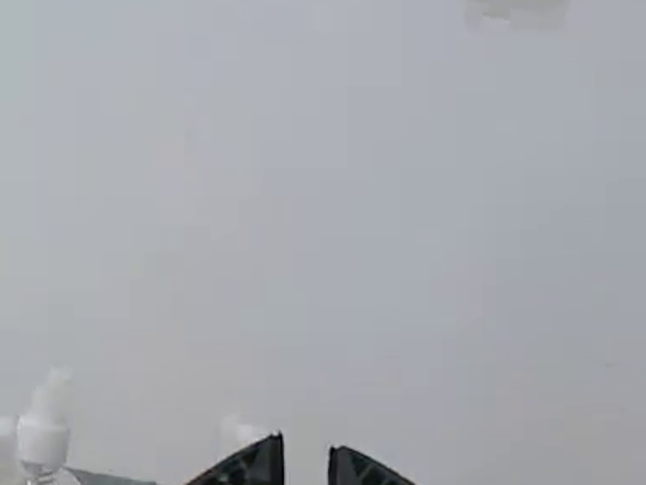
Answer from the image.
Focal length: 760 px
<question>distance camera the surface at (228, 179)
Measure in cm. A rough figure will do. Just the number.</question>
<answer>49</answer>
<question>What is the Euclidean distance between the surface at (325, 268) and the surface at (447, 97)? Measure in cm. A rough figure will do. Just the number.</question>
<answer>13</answer>
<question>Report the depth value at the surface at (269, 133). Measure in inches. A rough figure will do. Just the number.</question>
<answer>19</answer>
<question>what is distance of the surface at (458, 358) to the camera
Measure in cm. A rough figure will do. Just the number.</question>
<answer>47</answer>
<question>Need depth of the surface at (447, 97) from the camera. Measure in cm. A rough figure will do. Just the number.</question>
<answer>46</answer>
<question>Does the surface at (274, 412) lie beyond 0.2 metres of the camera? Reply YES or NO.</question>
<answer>YES</answer>
